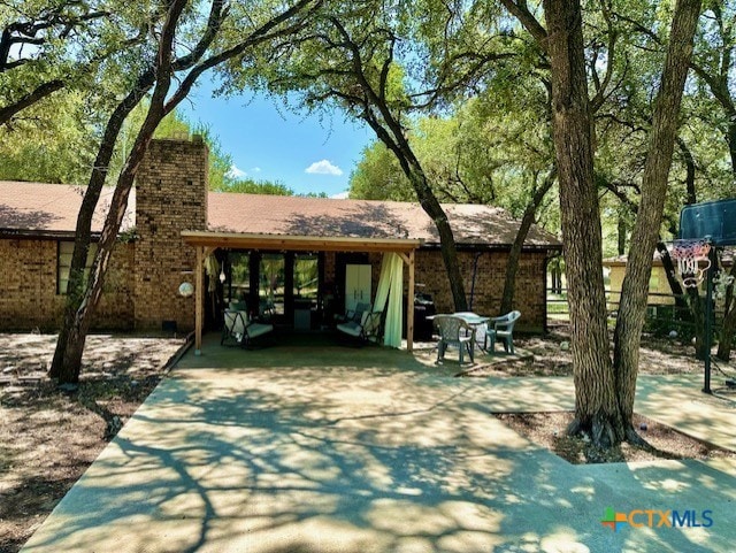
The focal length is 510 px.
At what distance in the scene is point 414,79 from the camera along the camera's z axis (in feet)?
42.2

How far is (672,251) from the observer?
8.16 m

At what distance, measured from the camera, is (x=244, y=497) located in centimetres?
386

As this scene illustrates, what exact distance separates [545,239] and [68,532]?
14147mm

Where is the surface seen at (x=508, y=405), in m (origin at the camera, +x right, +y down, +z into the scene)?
(1.89, 1.72, 6.77)

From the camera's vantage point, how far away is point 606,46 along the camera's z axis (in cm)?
1116

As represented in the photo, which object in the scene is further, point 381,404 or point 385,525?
point 381,404

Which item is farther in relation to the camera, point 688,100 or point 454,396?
point 688,100

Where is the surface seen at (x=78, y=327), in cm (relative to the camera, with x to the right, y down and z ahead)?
(-408, 71, 714)

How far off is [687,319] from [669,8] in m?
8.99

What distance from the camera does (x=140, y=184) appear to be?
1222cm

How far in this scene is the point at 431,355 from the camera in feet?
34.4

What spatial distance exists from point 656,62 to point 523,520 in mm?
10553

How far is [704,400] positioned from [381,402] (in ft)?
15.4

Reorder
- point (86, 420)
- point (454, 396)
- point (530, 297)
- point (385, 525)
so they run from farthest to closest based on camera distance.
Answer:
point (530, 297) → point (454, 396) → point (86, 420) → point (385, 525)

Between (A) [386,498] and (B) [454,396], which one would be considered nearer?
(A) [386,498]

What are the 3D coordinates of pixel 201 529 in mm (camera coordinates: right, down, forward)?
(-1100, 1675, 3348)

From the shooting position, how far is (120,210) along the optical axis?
7.28 meters

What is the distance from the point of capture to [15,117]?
11.7 m

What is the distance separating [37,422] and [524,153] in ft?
43.6

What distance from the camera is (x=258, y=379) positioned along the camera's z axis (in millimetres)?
7930

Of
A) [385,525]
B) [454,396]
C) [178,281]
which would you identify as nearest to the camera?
[385,525]

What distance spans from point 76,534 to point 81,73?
313 inches
